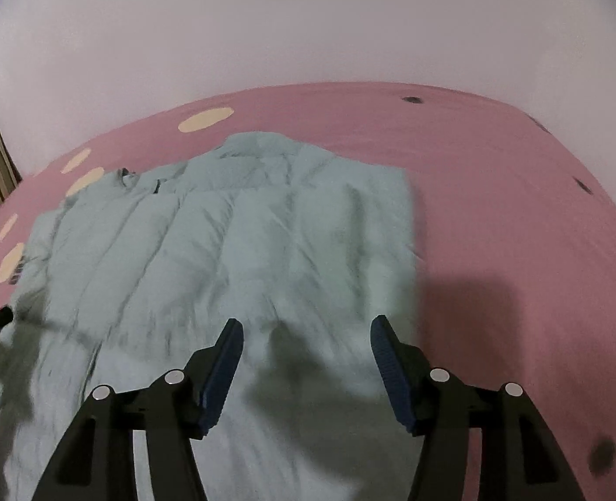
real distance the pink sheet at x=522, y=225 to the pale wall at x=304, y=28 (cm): 54
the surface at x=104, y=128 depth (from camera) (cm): 58
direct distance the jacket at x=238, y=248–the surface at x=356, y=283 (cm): 9
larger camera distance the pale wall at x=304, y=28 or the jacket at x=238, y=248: pale wall
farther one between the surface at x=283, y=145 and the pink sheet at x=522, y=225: surface at x=283, y=145
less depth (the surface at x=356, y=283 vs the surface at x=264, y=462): surface at x=264, y=462
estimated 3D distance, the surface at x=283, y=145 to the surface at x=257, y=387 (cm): 25
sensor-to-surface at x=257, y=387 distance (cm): 13
